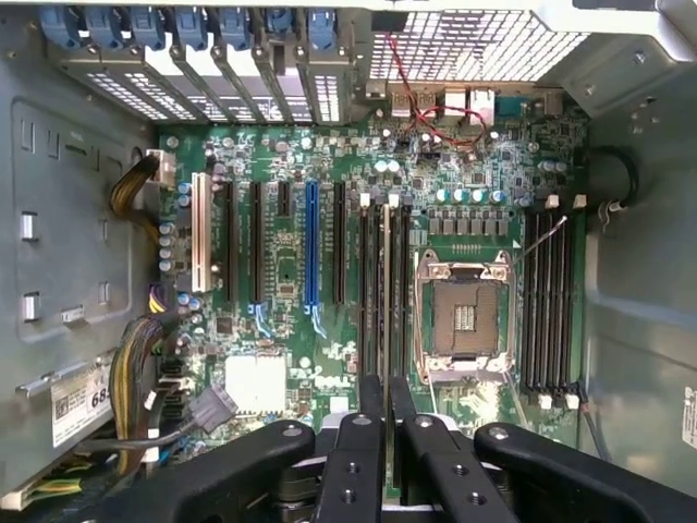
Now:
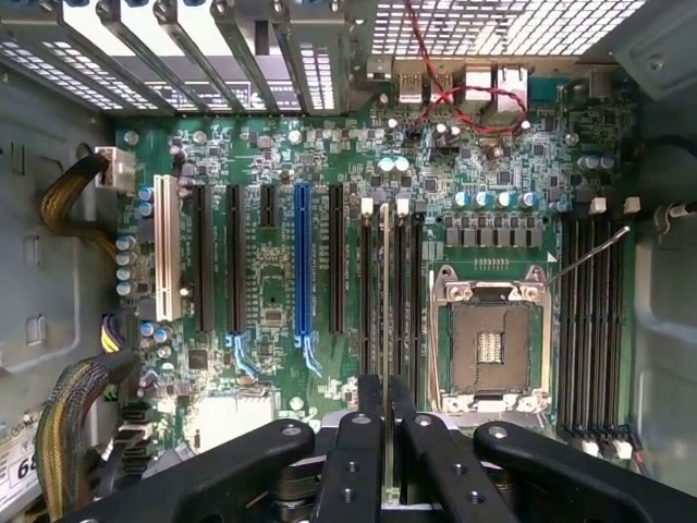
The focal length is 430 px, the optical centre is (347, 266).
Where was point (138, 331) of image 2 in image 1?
[176, 301]
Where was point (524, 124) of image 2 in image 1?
[493, 135]
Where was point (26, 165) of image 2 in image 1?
[100, 163]
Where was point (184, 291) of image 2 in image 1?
[215, 268]
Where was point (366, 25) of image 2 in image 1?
[365, 59]
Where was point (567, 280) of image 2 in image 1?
[529, 263]
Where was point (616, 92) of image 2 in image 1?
[569, 109]
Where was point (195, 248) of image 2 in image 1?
[224, 233]
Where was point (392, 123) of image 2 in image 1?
[386, 133]
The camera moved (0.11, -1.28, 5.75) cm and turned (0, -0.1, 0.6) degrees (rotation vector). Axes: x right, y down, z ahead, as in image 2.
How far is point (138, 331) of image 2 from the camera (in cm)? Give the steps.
Same point in image 1: (176, 301)
Lens distortion: small
Corrected for the turn = (176, 301) rotated by (0, 0.1, -0.6) degrees = (177, 303)
Parallax in x = 177 − 138 = 39 px
Pixels from centre = 177 − 347 = -170 px
Depth = (focal length × move right − pixels from centre × move ahead) / parallax = (430 × 0.11 − (-170) × 5.75) / 39 = (47.3 − (-977.5)) / 39 = 1024.8 / 39 = 26.3 cm
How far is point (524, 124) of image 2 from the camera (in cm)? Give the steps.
Same point in image 1: (493, 135)
Lens distortion: small
Corrected for the turn = (493, 135) rotated by (0, 0.1, -0.6) degrees = (492, 133)
Parallax in x = 492 − 524 = -32 px
Pixels from centre = 492 − 347 = 145 px
Depth = (focal length × move right − pixels from centre × move ahead) / parallax = (430 × 0.11 − 145 × 5.75) / (-32) = (47.3 − 833.75) / (-32) = -786.45 / (-32) = 24.6 cm
